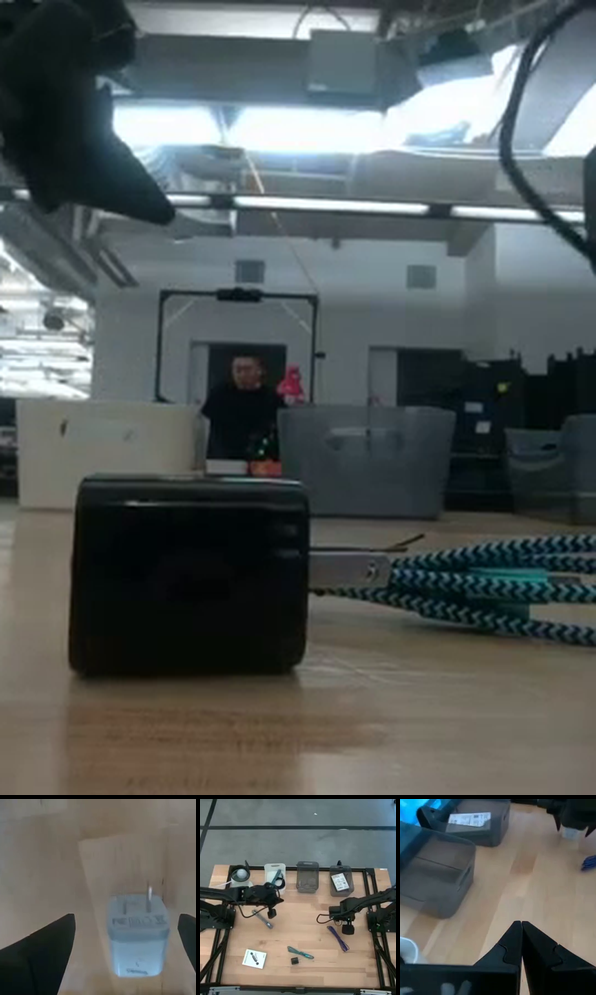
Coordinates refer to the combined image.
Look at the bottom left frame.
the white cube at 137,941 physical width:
0.034 meters.
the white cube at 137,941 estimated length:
0.054 meters.
